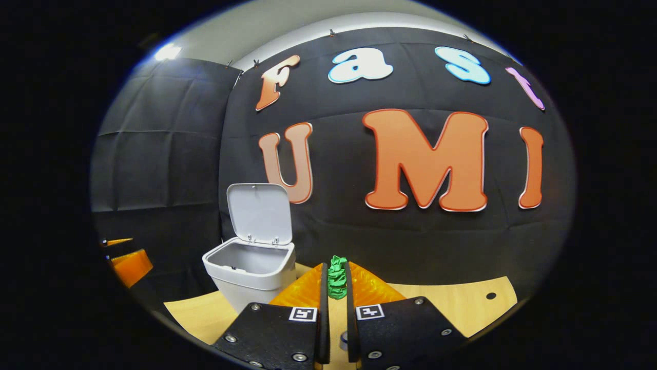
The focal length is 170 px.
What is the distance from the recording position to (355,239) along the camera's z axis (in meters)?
0.53

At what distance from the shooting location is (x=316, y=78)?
0.50 metres

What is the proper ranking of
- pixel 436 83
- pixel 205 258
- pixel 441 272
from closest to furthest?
pixel 205 258 < pixel 436 83 < pixel 441 272

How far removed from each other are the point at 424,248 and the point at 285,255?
1.418 feet

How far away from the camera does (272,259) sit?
1.478 ft

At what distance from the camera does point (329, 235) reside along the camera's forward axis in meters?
0.57

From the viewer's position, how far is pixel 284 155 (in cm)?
58.3

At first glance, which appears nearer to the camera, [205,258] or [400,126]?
[205,258]

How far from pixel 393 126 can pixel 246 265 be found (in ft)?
2.17

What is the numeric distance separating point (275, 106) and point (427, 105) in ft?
1.93

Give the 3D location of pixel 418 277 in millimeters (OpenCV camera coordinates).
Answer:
(333, 367, 454)

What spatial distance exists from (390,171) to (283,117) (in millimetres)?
468

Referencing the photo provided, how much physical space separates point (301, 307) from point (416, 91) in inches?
22.00

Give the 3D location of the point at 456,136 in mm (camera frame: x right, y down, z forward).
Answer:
(337, -157, 312)

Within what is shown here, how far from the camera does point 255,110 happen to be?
66.5 centimetres

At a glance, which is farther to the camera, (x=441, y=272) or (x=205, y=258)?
(x=441, y=272)

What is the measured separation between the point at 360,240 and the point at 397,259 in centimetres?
15.4

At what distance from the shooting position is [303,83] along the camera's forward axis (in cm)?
52.7

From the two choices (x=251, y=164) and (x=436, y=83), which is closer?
(x=436, y=83)

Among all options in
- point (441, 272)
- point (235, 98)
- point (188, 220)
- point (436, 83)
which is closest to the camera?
point (436, 83)

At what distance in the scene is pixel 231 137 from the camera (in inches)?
29.26

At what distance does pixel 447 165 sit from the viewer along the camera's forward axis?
34.1cm

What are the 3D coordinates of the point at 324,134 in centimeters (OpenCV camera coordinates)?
(-0.9, -20.1, 50.4)
